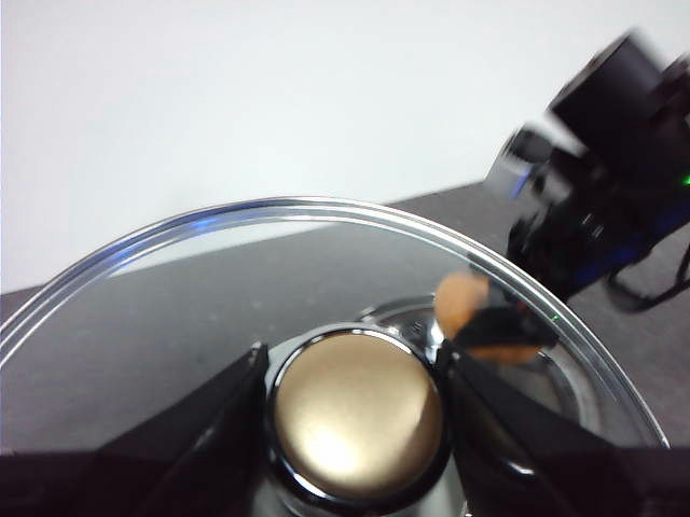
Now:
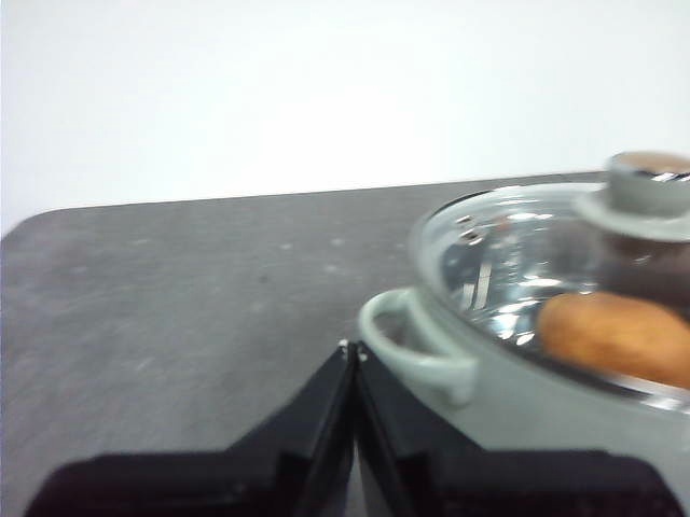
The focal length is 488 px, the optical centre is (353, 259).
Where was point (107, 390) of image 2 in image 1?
hidden
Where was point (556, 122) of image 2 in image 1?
[428, 155]
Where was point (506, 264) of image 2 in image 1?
hidden
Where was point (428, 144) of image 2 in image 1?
[323, 189]
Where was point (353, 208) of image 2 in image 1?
[266, 260]
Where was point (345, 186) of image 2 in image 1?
[256, 235]
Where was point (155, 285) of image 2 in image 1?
[107, 383]
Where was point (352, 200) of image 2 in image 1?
[263, 251]
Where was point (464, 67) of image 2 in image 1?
[344, 125]
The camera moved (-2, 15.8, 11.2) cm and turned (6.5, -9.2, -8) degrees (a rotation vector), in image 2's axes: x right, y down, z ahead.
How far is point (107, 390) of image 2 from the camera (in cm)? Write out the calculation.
Match in image 1: hidden, so can't triangulate
Depth by eye ≈ 37.8 cm
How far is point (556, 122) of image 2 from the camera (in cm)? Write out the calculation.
Match in image 1: (428, 155)
Lens distortion: small
With the camera's turn undone = (428, 155) rotated by (-6.5, 9.2, 8) degrees = (519, 226)
Parallax in y = 226 - 122 = 104 px
Pixels from centre = 226 - 259 = -33 px
Depth = (focal length · move down - pixels from centre · move ahead) / parallax = (488 · 15.8 - (-33) · 11.2) / 104 = (7710.4 - (-369.6)) / 104 = 8080 / 104 = 77.7 cm
